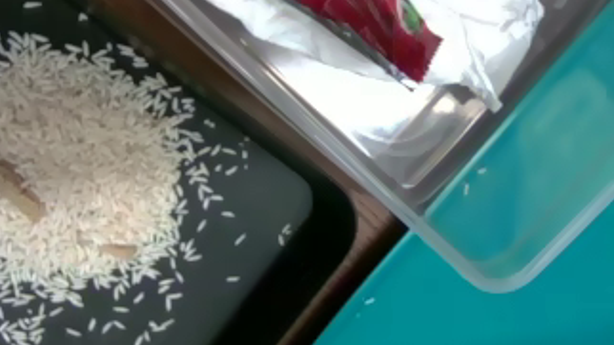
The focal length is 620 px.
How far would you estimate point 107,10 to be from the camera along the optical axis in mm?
268

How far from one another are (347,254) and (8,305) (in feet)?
0.520

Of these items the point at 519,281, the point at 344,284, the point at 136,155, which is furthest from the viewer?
the point at 344,284

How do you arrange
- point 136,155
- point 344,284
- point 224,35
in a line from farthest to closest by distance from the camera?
point 344,284, point 136,155, point 224,35

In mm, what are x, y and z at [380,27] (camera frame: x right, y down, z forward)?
(28, -54, 230)

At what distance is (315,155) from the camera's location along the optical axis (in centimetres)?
30.4

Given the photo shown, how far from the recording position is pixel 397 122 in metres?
0.301

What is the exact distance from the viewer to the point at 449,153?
12.24 inches

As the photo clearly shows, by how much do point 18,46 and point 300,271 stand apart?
16.0 centimetres

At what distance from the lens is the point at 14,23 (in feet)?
0.860

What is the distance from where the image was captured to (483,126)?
1.012 feet

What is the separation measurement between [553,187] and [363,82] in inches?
4.18

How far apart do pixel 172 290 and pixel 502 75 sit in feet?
0.620

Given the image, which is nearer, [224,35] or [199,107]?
[224,35]

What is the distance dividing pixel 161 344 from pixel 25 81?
0.447ft

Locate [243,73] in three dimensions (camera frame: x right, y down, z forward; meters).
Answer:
(-0.025, -0.041, 0.258)

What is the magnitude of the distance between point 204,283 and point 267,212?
0.150 feet

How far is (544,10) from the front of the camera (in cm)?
29.9

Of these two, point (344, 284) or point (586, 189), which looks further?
point (344, 284)

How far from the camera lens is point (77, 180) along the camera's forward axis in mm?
280

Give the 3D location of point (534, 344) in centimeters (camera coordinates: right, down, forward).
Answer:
(13.8, 10.4, 36.2)

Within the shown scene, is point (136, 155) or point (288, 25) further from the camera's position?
point (136, 155)

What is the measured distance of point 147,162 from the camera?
0.937ft
